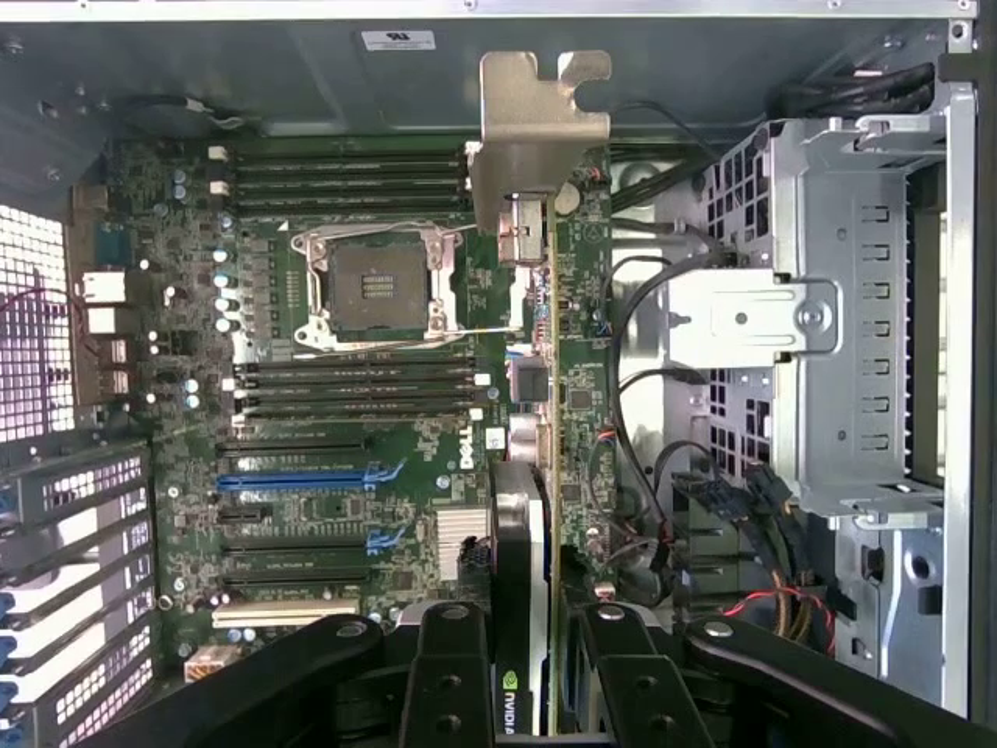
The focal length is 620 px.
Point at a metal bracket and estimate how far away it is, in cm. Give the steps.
Location: (732, 318)
Endpoints: (668, 320), (838, 316)
Apparent size = √((838 − 668)² + (320 − 316)²) = 170 px
Physical size ≈ 8.6 cm
Distance = focal length × physical size ÷ apparent size = 620 × 8.6 ÷ 170 = 31.4 cm
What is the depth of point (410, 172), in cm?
36.8
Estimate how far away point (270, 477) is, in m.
0.375
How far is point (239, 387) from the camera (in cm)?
36.2
